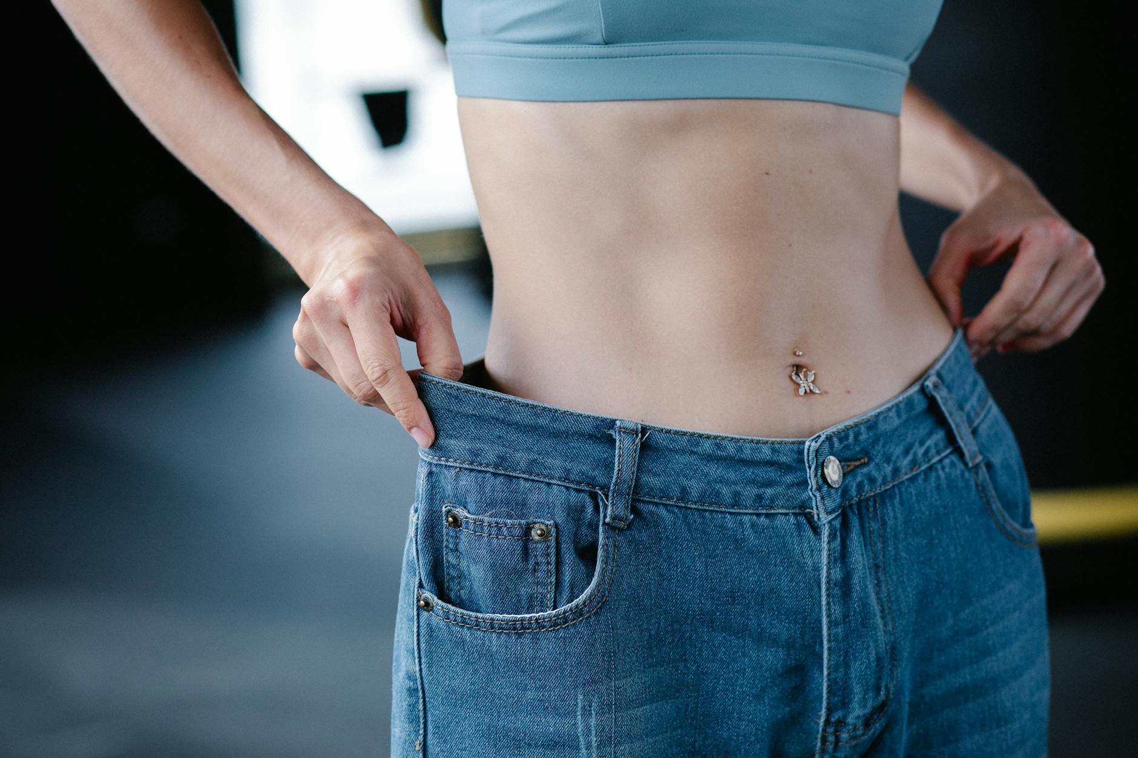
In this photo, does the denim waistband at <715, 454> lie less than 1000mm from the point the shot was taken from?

Yep

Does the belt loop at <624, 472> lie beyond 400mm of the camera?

Yep

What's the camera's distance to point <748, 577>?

784mm

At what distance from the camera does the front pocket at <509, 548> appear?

749mm

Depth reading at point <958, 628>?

874mm

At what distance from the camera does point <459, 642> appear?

754mm

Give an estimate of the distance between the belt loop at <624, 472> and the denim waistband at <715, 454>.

57mm

